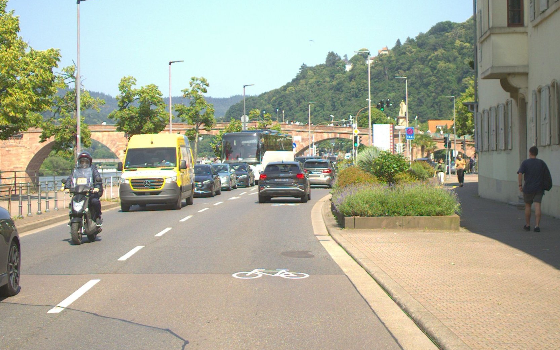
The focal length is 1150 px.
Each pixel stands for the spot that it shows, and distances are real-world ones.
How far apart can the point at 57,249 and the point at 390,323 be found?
10172mm

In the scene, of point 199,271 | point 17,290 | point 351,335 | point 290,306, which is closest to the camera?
point 351,335

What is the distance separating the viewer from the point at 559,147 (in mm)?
27896

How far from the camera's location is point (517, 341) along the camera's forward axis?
9437mm

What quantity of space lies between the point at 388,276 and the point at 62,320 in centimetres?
530

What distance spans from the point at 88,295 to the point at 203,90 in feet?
221

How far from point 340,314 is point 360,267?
190 inches

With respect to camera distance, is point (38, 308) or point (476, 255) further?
point (476, 255)

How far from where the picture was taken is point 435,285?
13680 millimetres

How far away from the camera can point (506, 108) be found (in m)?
38.5

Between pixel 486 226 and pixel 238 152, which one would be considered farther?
pixel 238 152

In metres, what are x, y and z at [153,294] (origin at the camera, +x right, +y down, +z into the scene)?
(-1.41, 1.32, 12.83)

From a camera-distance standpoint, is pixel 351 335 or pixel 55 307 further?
pixel 55 307

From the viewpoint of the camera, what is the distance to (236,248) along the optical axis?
767 inches

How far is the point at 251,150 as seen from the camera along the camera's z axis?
74.2 meters

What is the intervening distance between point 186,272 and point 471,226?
12.2m

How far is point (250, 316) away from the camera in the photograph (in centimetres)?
1111

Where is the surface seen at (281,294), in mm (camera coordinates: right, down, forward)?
(12, 1340, 13004)

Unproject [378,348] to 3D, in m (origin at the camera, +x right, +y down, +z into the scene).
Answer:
(0.80, 1.39, 9.36)

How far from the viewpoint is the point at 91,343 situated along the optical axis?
31.2ft

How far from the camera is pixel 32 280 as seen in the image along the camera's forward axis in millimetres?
14159

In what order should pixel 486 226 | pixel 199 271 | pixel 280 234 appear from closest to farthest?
pixel 199 271 < pixel 280 234 < pixel 486 226

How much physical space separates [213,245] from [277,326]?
396 inches
